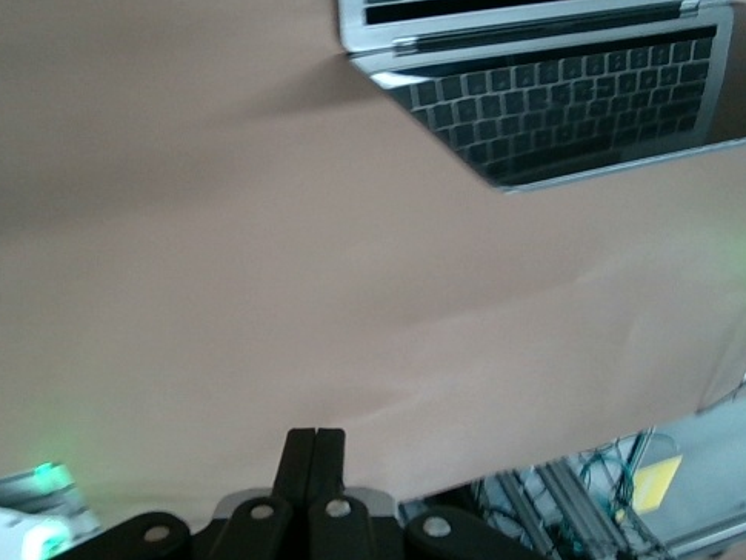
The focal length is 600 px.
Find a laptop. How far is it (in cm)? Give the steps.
Position in the image: (536, 3)
Edge pixels: (340, 26), (732, 26)
Apparent size = 732 - 340 = 392 px
Real size: about 25.2 cm
Depth = focal length * real size / apparent size = 600 * 25.2 / 392 = 38.6 cm
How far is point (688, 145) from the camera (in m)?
0.22
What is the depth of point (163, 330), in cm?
46.9
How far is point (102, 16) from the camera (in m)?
0.33
